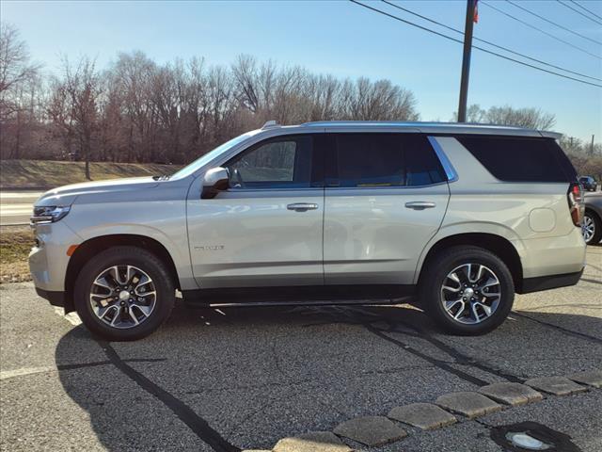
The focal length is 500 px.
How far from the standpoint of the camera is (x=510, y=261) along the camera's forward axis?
16.8 ft

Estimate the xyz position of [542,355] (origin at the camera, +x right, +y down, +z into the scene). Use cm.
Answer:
(215, 115, 448)

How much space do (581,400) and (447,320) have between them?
1480 millimetres

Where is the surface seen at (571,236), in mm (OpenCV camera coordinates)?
(2728, 109, 5074)

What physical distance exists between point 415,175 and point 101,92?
124ft

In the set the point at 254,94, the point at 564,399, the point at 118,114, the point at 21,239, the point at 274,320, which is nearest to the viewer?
the point at 564,399

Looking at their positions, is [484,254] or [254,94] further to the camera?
[254,94]

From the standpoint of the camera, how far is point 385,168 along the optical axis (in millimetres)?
4930

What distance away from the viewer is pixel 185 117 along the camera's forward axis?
214 ft

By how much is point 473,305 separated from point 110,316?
3.47m

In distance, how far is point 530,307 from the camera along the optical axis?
6.14 meters

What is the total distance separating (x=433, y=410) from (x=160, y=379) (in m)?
2.04

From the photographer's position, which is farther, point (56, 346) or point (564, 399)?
point (56, 346)

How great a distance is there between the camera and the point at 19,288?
6.75 metres

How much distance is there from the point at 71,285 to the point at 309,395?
99.9 inches

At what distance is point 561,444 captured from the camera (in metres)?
2.95

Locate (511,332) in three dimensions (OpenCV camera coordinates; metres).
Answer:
(2.15, 1.09, 5.14)

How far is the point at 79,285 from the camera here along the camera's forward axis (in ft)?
15.0

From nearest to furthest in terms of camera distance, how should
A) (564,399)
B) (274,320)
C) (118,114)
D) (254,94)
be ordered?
1. (564,399)
2. (274,320)
3. (118,114)
4. (254,94)

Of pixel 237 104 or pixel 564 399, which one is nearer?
pixel 564 399

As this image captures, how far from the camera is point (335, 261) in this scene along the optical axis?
4.78 meters

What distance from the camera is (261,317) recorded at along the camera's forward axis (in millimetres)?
5496

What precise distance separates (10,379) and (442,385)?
331cm
